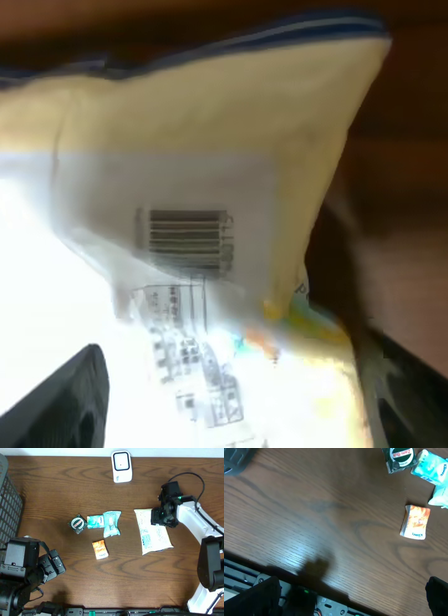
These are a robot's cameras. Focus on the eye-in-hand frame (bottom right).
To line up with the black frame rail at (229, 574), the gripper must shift left.
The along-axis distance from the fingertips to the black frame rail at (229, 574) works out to 0.161 m.
